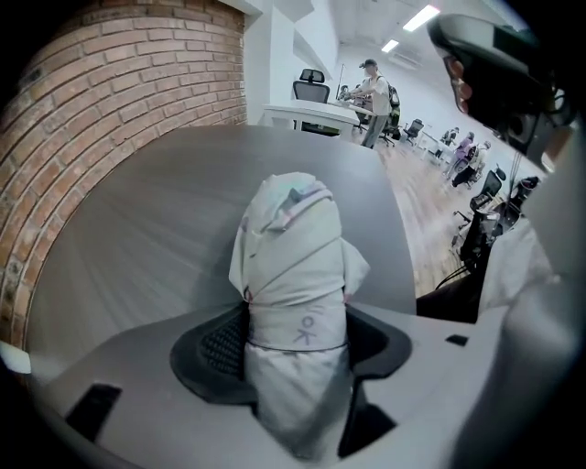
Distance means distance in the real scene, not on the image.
Compute the norm of the vector from the spot at (319, 192) to the spot at (206, 282). Roughly is fine.
Around 12 cm.

By how much does the camera's distance to the spot at (206, 282) exceed its distance to the spot at (269, 354)? Roughly is fine.
by 4 cm

Identify whichever of the spot at (259, 157) and the spot at (205, 275) lies farther from the camera.
The spot at (259, 157) lies farther out.

Checking: how far is the spot at (265, 338) from my camera right now? Roughly is fine.
It's about 8 cm away.

Please tell me the depth of the spot at (319, 192) as seen from the camera. Roughly is fine.
I'd say 10 cm.

Tell me the distance from the camera to the spot at (191, 201). Roughly is fine.
Roughly 16 cm from the viewpoint.

